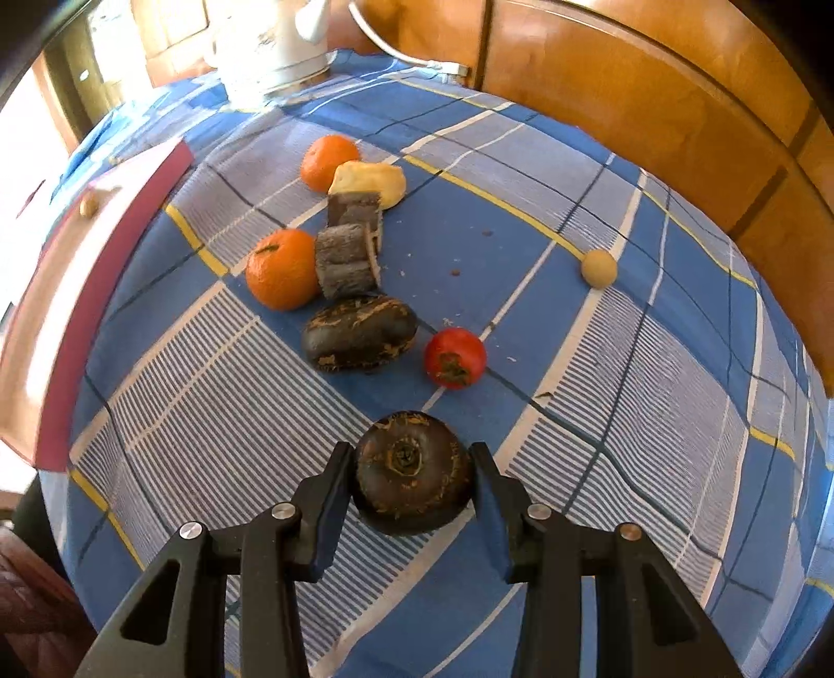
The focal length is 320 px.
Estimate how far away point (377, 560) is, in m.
0.110
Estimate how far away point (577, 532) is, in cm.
6.4
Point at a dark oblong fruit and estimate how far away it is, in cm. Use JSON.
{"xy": [360, 333], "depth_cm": 11.0}
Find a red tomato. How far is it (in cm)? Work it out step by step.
Position in the image: (455, 358)
Opposite edges: (424, 358), (486, 358)
Span in pixels = 486 − 424 = 62 px
Real span ≈ 2.5 cm
Depth = focal length × real span ÷ span in pixels = 320 × 2.5 ÷ 62 = 12.9 cm
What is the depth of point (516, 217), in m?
0.187
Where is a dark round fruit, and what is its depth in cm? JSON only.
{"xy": [415, 472], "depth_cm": 10.0}
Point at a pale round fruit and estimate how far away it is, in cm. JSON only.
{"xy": [598, 267], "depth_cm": 16.0}
